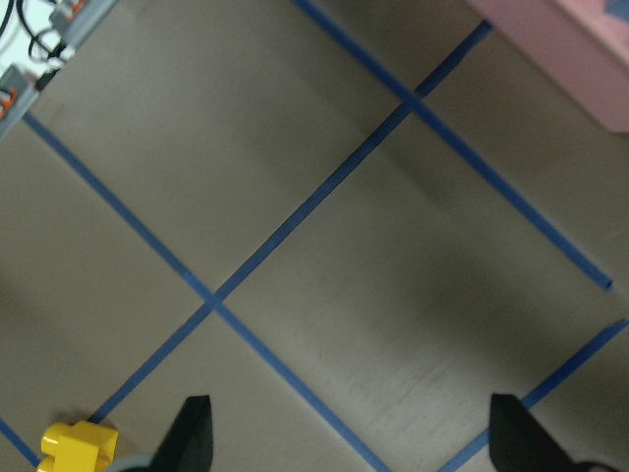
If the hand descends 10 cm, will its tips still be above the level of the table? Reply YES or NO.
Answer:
YES
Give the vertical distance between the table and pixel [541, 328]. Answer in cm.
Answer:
0.0 cm
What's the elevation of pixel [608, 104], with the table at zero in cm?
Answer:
2.2 cm
